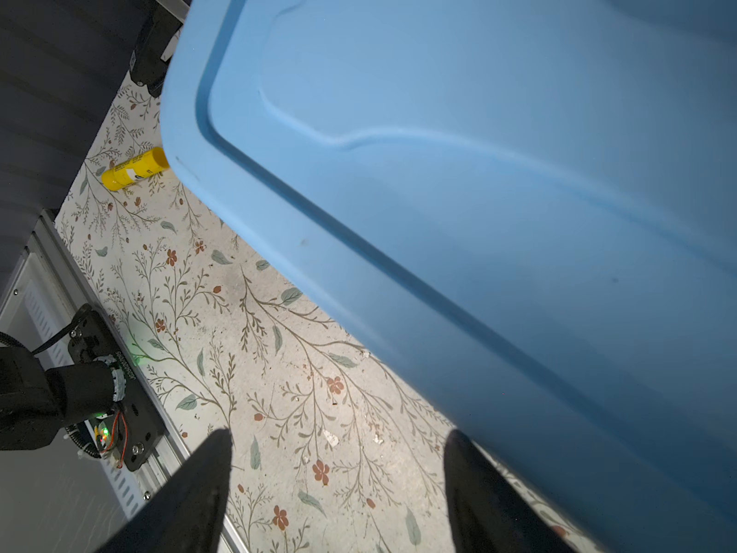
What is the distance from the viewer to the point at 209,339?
1.070 feet

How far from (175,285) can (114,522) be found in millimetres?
284

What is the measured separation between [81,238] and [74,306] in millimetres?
93

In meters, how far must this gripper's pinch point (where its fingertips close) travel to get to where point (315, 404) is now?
0.203

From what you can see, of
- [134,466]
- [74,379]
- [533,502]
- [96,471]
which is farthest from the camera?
[96,471]

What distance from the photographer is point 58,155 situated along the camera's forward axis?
16.78 inches

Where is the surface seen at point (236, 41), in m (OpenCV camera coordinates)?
(-0.043, -0.072, 0.096)

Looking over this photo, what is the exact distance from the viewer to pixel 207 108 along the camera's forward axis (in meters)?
0.100

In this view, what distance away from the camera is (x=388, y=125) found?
0.075m

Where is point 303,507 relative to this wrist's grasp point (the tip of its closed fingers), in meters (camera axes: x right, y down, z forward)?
(-0.050, 0.149, 0.188)

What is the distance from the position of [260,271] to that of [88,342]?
0.908ft

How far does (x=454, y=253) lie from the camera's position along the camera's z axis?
0.244 feet

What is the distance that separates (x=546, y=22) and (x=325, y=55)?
5.0cm

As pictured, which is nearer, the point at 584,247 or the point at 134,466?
the point at 584,247

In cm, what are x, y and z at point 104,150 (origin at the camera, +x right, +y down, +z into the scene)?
(-37.8, -17.0, 40.2)

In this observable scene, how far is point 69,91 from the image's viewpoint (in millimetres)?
393

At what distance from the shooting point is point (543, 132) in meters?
0.065

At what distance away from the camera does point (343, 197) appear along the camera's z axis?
8.1 centimetres

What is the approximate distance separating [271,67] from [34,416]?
14.91 inches

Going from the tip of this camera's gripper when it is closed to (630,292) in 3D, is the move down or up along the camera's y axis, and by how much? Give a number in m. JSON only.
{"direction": "up", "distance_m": 0.046}

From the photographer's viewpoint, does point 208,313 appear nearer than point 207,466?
No

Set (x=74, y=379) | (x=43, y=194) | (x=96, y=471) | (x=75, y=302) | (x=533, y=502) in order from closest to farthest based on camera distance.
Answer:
(x=533, y=502) → (x=74, y=379) → (x=96, y=471) → (x=75, y=302) → (x=43, y=194)

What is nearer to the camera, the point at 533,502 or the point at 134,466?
the point at 533,502

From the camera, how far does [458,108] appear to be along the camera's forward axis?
0.070m

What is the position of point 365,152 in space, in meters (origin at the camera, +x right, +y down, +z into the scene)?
(-0.001, -0.030, 0.079)

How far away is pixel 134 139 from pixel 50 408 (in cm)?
31.4

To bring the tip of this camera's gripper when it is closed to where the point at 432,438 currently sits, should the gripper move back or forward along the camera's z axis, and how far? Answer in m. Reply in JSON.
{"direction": "forward", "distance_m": 0.158}
